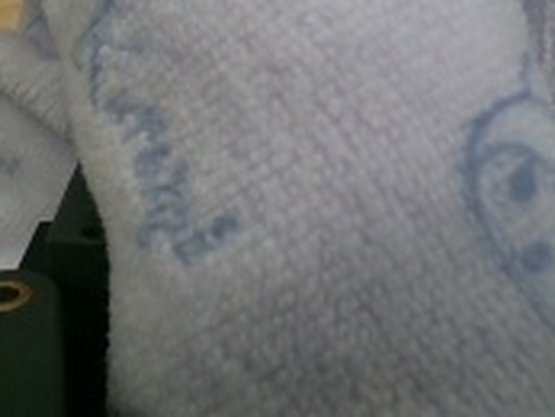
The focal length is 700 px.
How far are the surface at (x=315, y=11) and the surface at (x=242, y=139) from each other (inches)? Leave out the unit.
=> 0.6
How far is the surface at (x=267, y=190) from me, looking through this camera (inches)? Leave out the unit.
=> 2.6
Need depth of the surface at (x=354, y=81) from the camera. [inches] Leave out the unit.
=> 2.7
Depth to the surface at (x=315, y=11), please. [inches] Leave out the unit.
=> 2.7
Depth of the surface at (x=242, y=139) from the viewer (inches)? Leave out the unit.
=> 2.6
